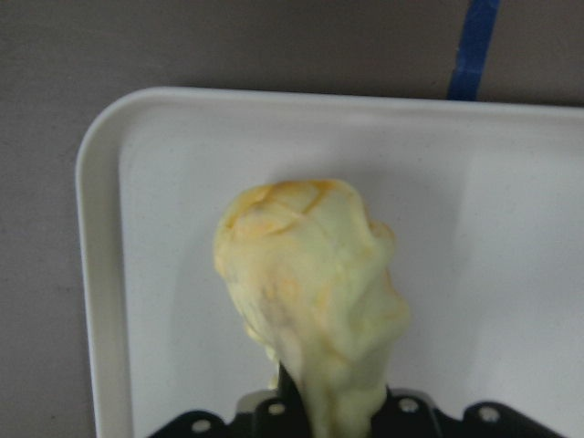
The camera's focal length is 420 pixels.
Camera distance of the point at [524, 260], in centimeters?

It's roughly 18.5 centimeters from the lens.

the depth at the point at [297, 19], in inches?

It's 6.6 inches away.

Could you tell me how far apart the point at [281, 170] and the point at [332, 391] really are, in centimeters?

My estimate is 9.6 centimeters.

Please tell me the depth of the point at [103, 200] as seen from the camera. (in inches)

7.5 inches.

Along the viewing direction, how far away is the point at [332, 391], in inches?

Looks like 4.5 inches.

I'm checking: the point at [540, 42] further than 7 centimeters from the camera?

yes

